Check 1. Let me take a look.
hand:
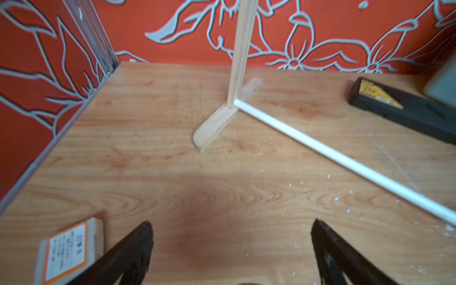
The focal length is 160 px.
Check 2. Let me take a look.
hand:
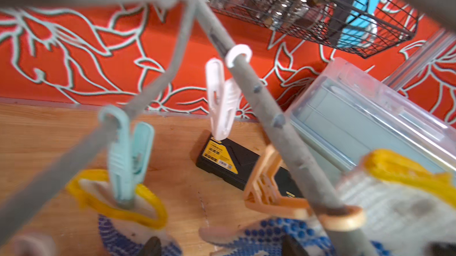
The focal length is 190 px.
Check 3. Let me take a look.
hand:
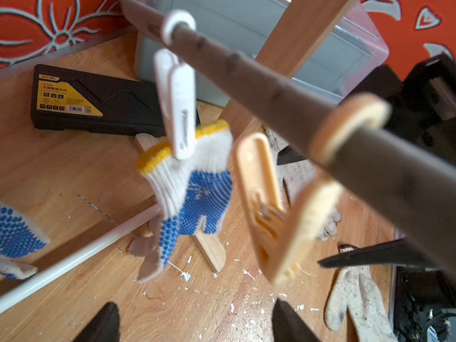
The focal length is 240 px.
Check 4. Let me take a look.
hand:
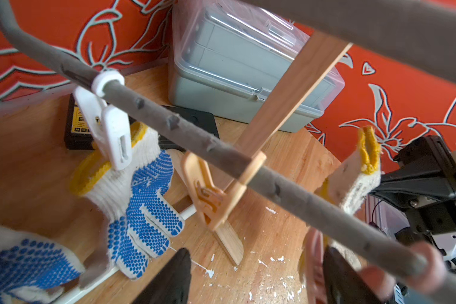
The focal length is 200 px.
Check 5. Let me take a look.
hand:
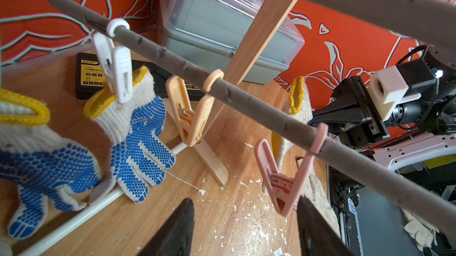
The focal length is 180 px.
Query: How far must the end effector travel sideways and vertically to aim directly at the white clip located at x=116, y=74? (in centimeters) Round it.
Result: Shift 10 centimeters to the left and 5 centimeters up.
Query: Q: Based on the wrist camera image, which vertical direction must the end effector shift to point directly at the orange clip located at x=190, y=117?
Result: Up in the wrist-cam view.
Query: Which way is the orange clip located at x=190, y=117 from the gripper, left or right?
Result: Going by the photo, left.
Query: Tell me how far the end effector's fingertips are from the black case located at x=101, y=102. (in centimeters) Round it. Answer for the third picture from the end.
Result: 32 centimeters.
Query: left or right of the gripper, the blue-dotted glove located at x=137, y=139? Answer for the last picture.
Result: My answer: left.
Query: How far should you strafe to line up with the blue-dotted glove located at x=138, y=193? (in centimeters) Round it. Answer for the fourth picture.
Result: 12 centimeters to the left, approximately.
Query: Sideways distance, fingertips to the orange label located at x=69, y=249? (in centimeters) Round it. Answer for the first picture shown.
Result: Maybe 16 centimeters to the left.
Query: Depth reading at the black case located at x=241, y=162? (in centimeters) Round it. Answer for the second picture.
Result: I'd say 41 centimeters.
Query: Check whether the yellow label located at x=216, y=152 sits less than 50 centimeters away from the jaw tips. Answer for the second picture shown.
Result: Yes
